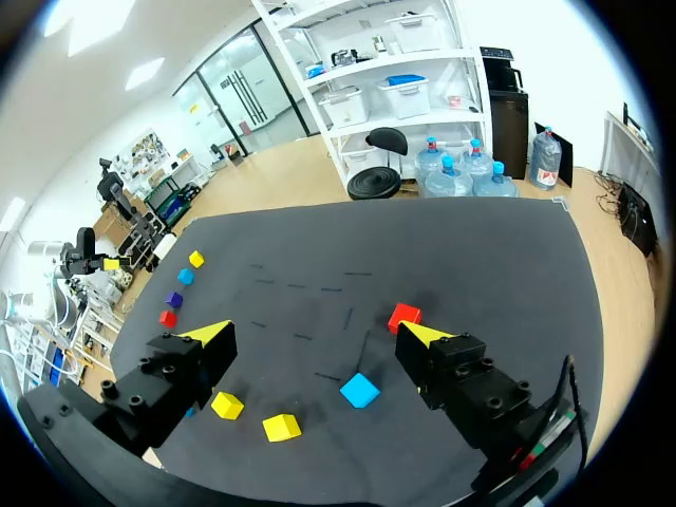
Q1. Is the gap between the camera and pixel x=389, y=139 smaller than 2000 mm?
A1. yes

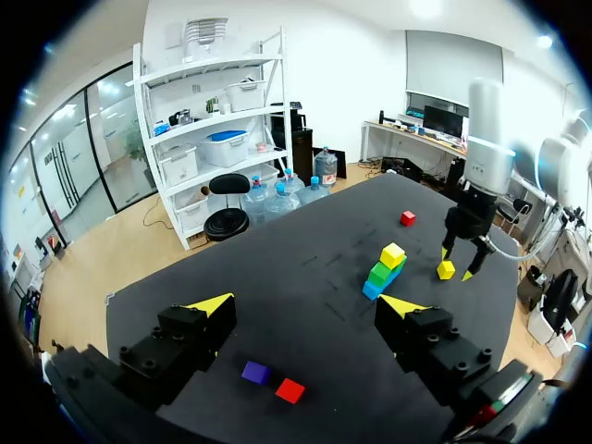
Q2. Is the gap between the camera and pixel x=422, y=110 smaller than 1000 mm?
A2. no

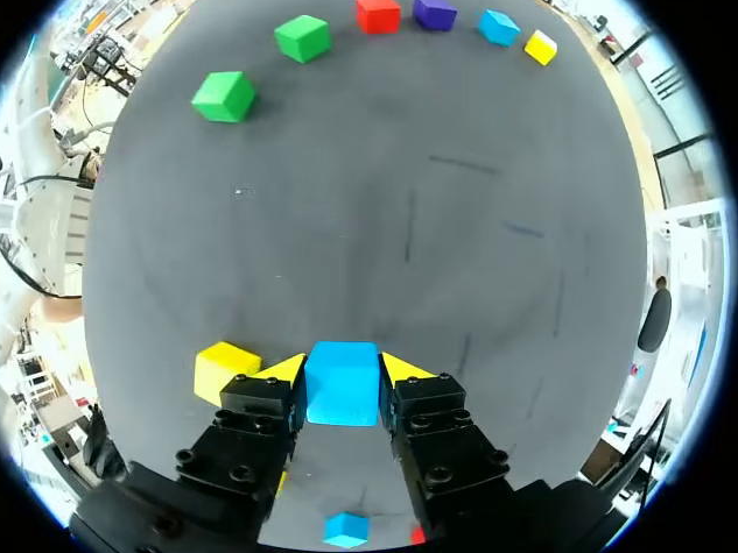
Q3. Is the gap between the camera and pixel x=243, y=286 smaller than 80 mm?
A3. no

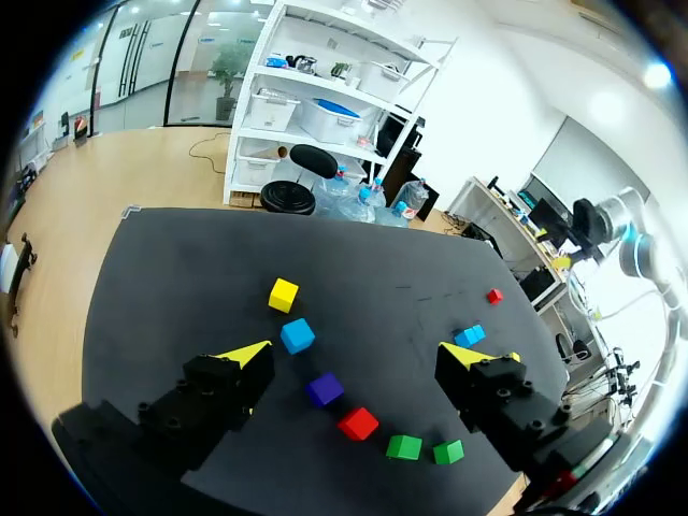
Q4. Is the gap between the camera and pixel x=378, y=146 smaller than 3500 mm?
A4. yes

